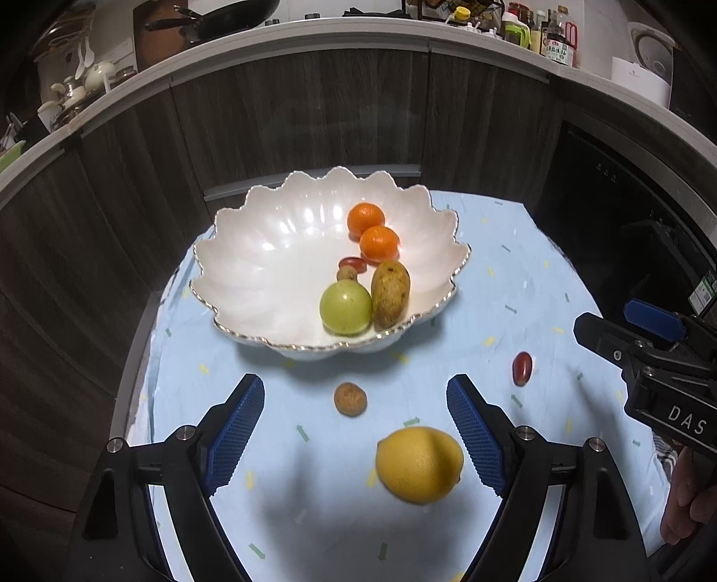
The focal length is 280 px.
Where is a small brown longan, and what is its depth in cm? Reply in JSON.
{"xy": [349, 398], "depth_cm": 20.4}
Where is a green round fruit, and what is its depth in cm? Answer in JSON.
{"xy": [346, 307], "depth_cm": 23.0}
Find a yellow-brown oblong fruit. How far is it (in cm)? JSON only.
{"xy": [390, 293], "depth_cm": 22.6}
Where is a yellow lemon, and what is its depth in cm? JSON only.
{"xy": [419, 463], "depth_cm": 14.6}
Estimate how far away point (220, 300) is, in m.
0.240
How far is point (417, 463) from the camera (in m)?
0.146
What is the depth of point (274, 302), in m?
0.284
